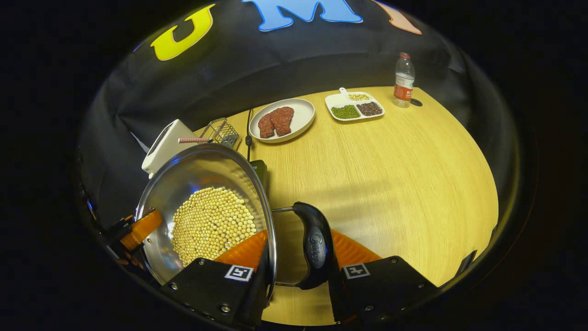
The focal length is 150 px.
Report the depth value at the counter seen at <390, 156>. I need it in millimeters. A rough figure will do.
Its depth is about 269 mm.
How much depth separates the spot at pixel <210, 191> from the spot at pixel <278, 151>? I need it in millimeters. A rough figure will do.
About 165 mm further away.
From this vantage point, how far off is the spot at pixel <285, 65>? I need it in millimeters. A rough figure will do.
The depth is 377 mm.
